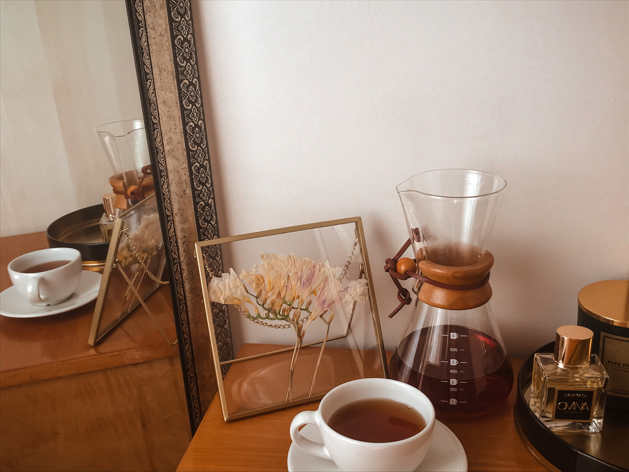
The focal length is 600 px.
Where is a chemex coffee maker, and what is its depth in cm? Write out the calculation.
Position in the image: (450, 293)
Edge pixels: (445, 170), (456, 416)
Span in the image = sqrt((456 - 445)^2 + (416 - 170)^2) = 246 px
Physical span: about 22.3 cm
Depth = focal length * physical span / span in the image = 600 * 22.3 / 246 = 54.4 cm
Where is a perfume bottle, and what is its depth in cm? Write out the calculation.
Position in the image: (569, 384)
Edge pixels: (569, 326), (569, 432)
Span in the image = 432 - 326 = 106 px
Physical span: about 8.9 cm
Depth = focal length * physical span / span in the image = 600 * 8.9 / 106 = 50.4 cm
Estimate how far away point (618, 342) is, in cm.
51.6
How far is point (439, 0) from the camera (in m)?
0.54
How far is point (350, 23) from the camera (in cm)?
56.0
